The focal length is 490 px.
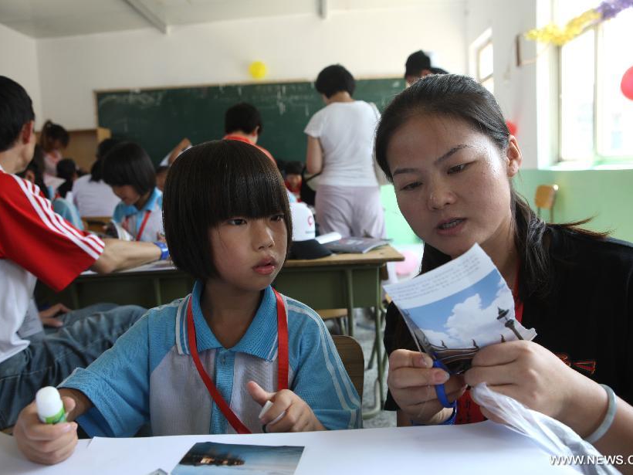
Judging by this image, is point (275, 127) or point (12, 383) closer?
point (12, 383)

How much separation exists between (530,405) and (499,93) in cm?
533

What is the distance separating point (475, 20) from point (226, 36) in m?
3.25

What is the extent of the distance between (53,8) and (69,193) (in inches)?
116

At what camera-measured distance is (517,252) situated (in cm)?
93

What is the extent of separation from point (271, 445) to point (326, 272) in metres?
1.53

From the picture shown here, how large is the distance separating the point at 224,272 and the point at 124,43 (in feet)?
22.7

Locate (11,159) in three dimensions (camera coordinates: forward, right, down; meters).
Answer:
(1.56, -0.96, -0.25)

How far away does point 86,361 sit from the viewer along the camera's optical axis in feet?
4.79

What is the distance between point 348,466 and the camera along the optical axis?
569mm

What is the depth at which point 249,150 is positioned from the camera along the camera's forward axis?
1014mm

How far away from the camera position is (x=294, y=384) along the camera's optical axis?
934 mm

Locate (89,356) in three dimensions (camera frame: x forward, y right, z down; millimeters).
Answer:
(1471, -674, 354)

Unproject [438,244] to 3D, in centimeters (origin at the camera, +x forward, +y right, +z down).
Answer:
(82, 20, 1)

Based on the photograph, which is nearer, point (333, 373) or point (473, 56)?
point (333, 373)

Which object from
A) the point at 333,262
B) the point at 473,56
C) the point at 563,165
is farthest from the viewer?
the point at 473,56

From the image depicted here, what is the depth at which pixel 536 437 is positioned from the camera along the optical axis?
553 mm

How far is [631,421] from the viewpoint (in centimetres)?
61

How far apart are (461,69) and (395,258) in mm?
5374

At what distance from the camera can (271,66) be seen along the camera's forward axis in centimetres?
675

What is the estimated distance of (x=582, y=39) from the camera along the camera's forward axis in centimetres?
395

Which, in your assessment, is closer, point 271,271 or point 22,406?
point 271,271

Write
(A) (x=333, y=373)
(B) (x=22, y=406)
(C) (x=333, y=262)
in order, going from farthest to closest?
(C) (x=333, y=262) → (B) (x=22, y=406) → (A) (x=333, y=373)
